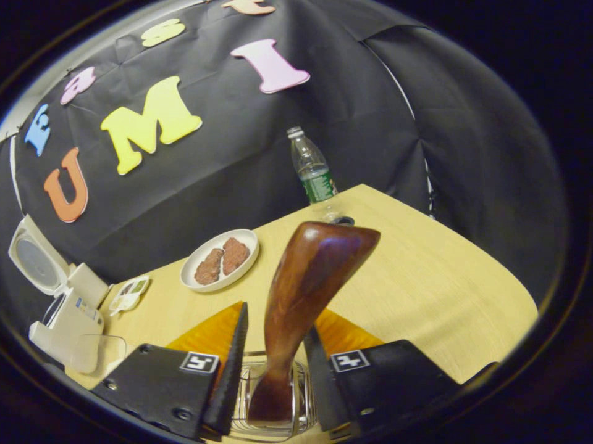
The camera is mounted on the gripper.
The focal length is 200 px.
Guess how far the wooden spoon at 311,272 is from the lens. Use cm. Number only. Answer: 6.8
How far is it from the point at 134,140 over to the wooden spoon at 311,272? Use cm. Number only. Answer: 72.5
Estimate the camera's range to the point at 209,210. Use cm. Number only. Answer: 57.9
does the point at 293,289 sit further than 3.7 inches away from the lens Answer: No.
